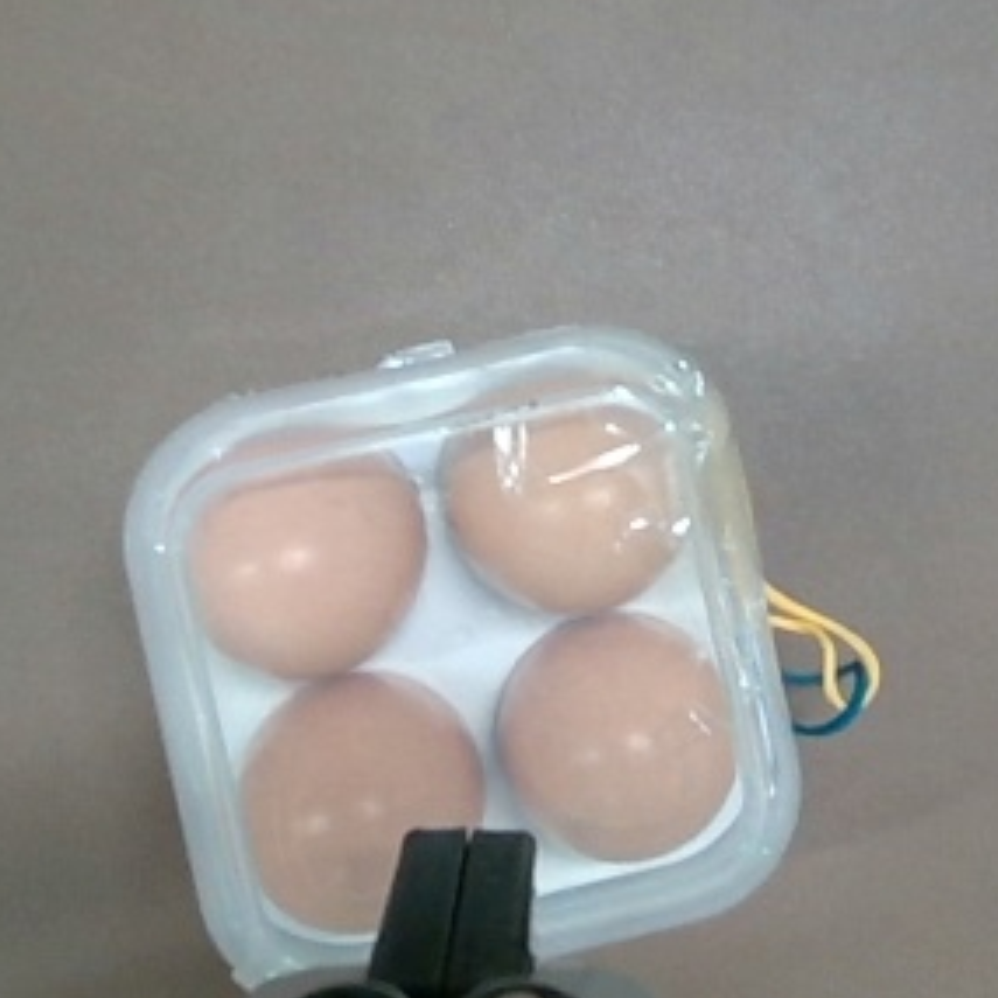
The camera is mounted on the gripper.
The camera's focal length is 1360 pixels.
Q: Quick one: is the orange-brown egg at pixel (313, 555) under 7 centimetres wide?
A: Yes
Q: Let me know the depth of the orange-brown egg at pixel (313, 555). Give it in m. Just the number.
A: 0.224
